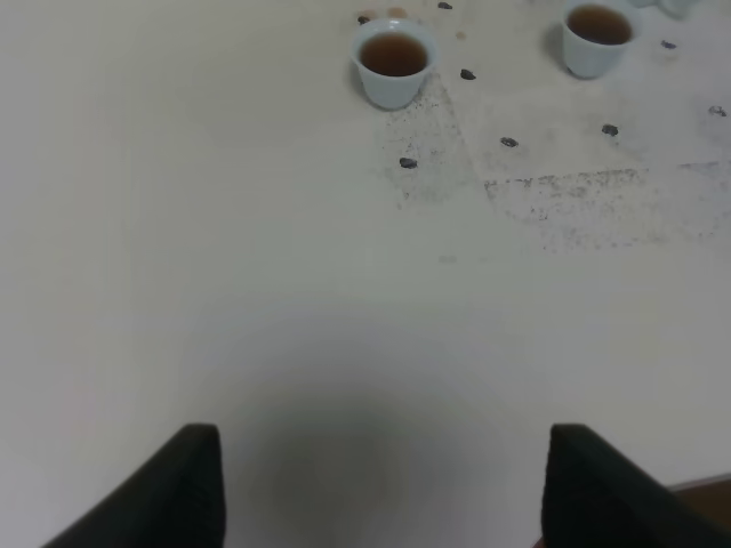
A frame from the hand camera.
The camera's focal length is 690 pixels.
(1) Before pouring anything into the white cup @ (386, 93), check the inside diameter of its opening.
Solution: Roughly 5 cm.
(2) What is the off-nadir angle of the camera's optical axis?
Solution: Roughly 33°.
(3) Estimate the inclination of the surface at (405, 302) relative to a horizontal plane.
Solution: Roughly 0°.
